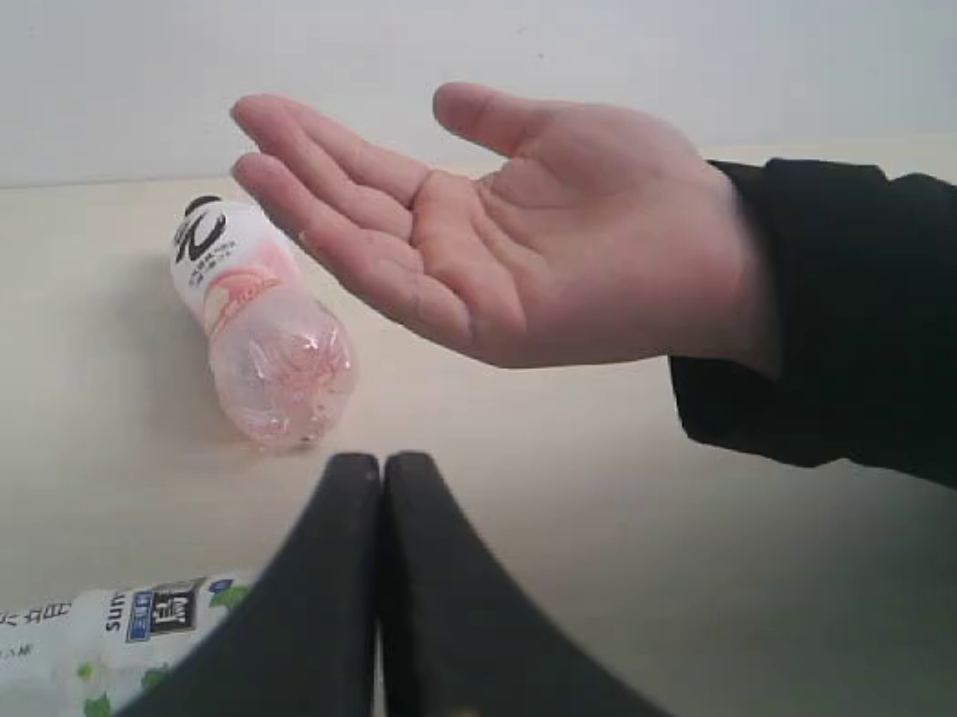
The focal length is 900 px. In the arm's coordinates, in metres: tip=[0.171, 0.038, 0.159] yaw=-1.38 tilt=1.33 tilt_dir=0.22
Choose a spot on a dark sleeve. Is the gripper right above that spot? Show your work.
Dark sleeve: pixel (838, 312)
Where the gripper would land: below the picture
Gap right in the picture ≈ 0.113 m
Gap up in the picture ≈ 0.104 m
Picture right, in the arm's axes = (cos(yaw), sin(yaw)) = (cos(-1.38), sin(-1.38)) = (0.190, -0.982)
Picture up, in the arm's axes = (-sin(yaw), cos(yaw)) = (0.982, 0.190)
Move = gap right * picture right + gap up * picture up = 0.113 * (0.190, -0.982) + 0.104 * (0.982, 0.190) = (0.124, -0.091) m
Target = tip + move = (0.171, 0.038) + (0.124, -0.091) = (0.295, -0.053) m
Distance to move = sqrt(0.124^2 + (-0.091)^2) = 0.154 m
Lined up (within 0.02 m)? 0.154 >= 0.02, so no
